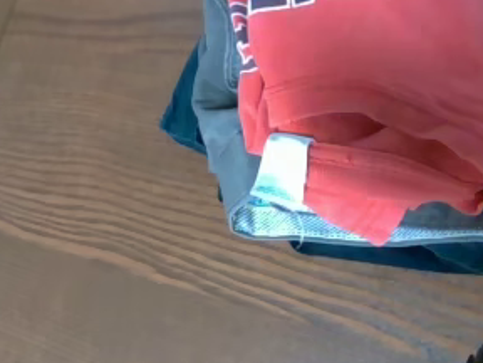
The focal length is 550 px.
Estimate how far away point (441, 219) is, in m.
0.29
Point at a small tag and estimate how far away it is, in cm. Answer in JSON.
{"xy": [282, 170], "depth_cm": 28.2}
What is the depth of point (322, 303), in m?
0.38
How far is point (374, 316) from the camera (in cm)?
36.4
